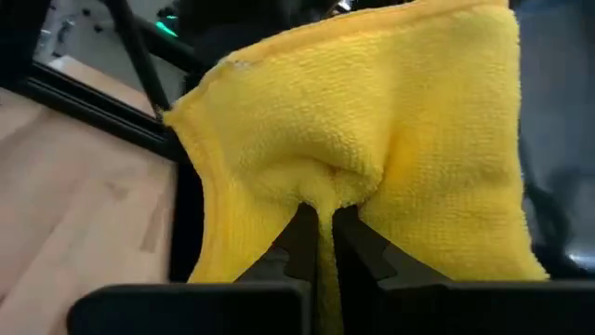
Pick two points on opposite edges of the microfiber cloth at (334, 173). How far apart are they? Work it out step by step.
Actual span ≈ 10.5 cm
Endpoints: (204, 194), (518, 145)
Span in pixels = √((518 - 204)² + (194 - 145)²) = 318 px
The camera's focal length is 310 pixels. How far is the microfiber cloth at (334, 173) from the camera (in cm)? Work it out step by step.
Distance from the camera = focal length × actual span / span in pixels = 310 × 10.5 / 318 = 10.2 cm
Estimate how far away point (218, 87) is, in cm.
10.2
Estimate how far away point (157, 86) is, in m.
0.431
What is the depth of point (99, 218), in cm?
30.6
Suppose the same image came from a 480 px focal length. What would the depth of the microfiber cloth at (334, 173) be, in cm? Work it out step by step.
Distance from the camera = focal length × actual span / span in pixels = 480 × 10.5 / 318 = 15.8 cm
